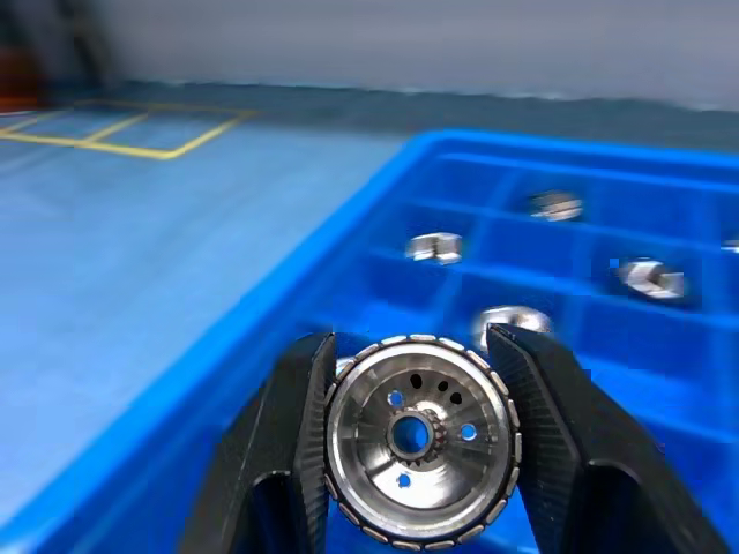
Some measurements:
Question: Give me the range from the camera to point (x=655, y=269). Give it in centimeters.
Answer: 20.8cm

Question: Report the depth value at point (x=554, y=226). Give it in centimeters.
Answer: 22.5cm

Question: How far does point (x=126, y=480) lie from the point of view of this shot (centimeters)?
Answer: 11.4cm

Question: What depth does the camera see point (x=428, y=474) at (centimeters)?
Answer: 8.4cm

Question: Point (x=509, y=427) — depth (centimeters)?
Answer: 8.0cm

